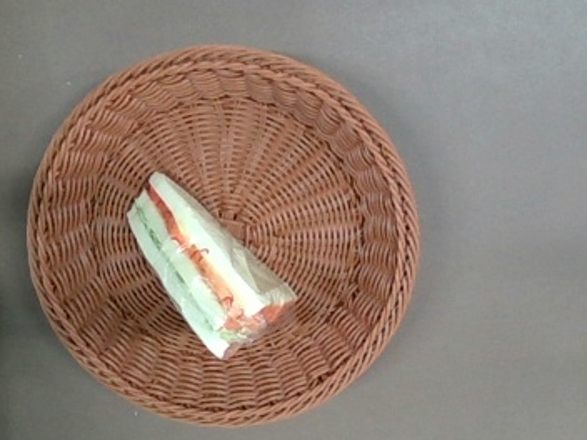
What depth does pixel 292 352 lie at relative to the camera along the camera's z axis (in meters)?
0.541

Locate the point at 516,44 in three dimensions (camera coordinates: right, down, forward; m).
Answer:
(0.174, -0.138, 0.511)

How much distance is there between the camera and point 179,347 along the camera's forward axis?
0.545m

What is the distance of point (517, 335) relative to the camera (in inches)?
22.10

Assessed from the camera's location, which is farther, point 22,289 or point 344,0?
point 22,289

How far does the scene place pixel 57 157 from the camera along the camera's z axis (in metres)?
0.471

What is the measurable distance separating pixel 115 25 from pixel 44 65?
0.066 metres

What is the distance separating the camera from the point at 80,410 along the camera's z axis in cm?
56.8

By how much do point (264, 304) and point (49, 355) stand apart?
0.800 ft

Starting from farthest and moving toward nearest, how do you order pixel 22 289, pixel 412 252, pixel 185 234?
pixel 22 289 → pixel 412 252 → pixel 185 234

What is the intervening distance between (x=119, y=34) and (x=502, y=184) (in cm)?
33.0

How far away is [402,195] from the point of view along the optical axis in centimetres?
48.3

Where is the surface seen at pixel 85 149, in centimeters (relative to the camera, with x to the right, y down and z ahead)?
(-15.8, -5.4, 48.7)

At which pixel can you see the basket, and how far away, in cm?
[321, 159], 51.9 cm

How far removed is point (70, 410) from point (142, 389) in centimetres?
10.0

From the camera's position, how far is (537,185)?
53.5 cm

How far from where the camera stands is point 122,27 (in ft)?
1.649
